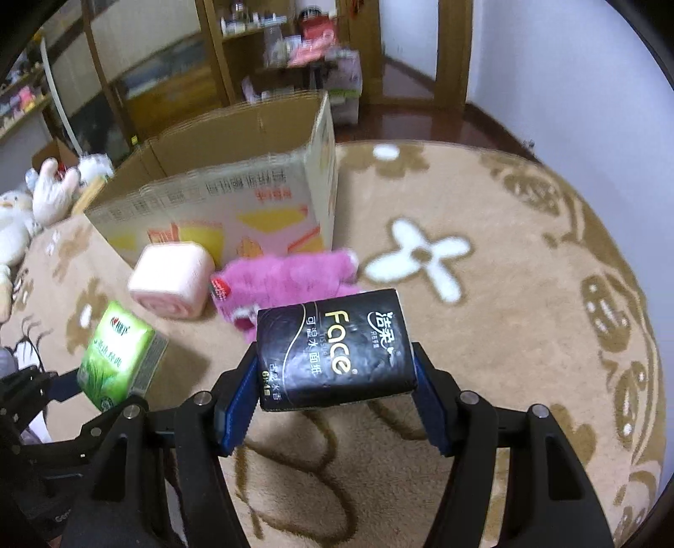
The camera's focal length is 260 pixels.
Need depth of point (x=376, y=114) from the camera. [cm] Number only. 148.9
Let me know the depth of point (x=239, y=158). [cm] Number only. 27.7
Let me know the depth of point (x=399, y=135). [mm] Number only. 1295
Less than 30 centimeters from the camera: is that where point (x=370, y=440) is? yep
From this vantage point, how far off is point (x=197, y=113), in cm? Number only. 103.4
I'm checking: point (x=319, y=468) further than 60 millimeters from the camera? yep
